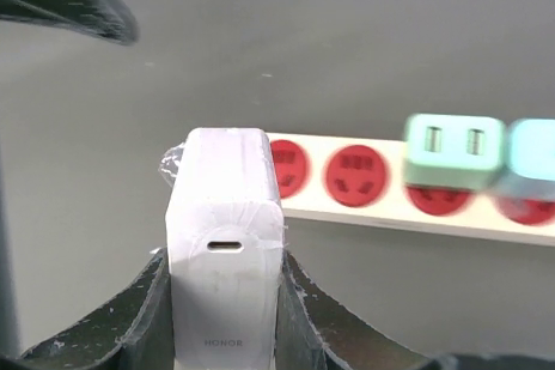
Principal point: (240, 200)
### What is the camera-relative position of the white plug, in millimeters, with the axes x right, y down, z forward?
-4, 7, 114

